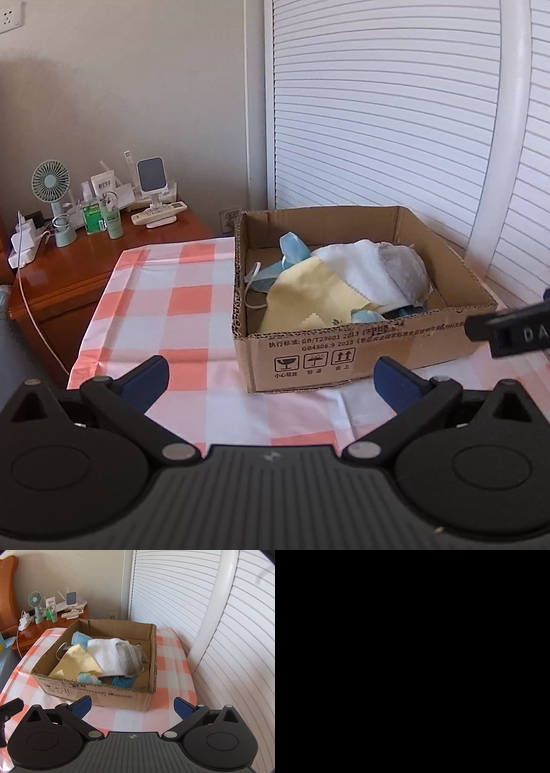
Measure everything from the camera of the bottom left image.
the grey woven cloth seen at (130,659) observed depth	0.286 meters
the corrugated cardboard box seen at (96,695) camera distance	0.222 meters
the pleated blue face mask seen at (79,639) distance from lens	0.290 meters
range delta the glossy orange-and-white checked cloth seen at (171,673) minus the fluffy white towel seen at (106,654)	0.049 meters
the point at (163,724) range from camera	0.235 meters
